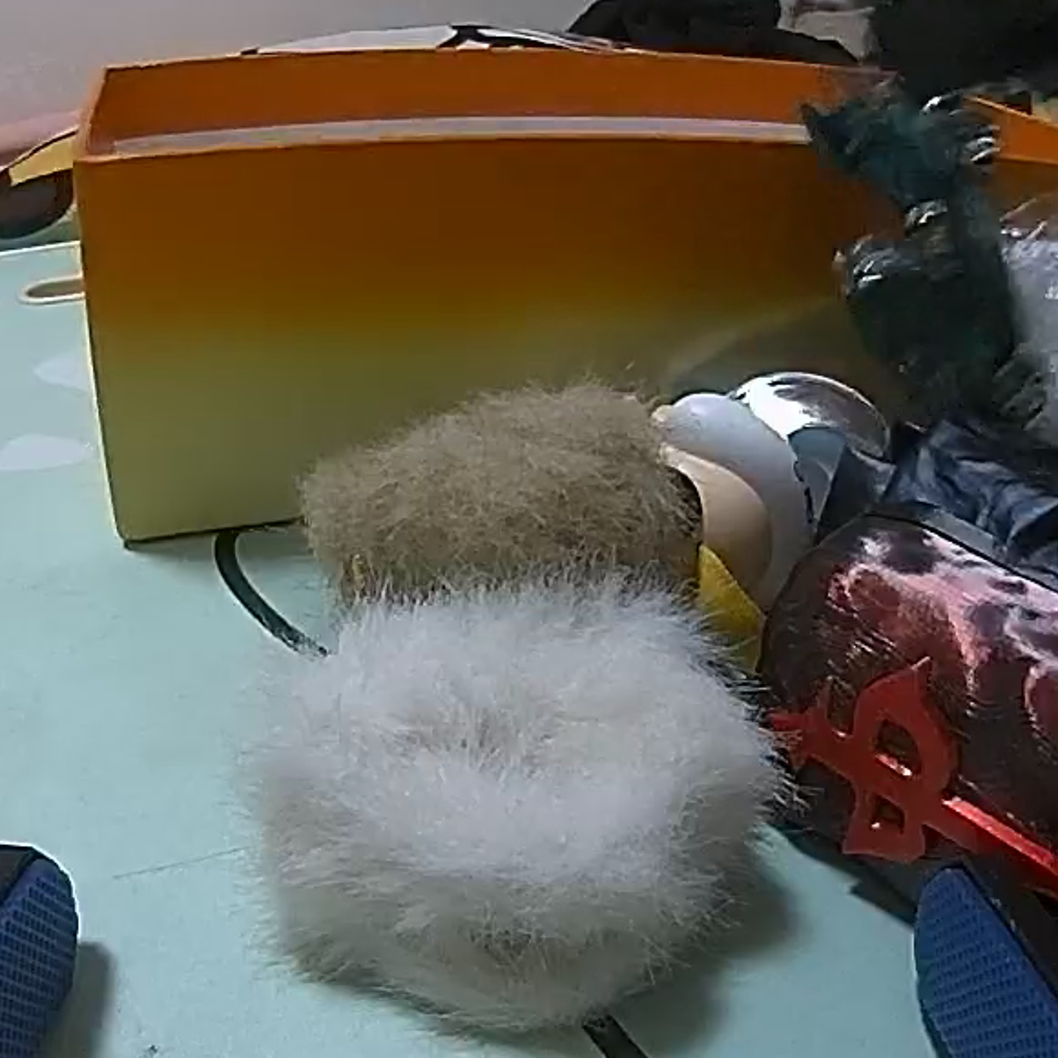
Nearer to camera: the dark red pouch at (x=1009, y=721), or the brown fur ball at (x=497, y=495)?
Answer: dark red pouch
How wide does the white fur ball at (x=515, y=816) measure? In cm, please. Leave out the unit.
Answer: 5.2
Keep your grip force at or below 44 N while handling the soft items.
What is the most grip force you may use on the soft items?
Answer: I may use at most 44 N.
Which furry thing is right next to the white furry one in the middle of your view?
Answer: The brown furry thing is right next to it.
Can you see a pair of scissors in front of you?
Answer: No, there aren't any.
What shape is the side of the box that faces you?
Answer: It is roughly rectangular.
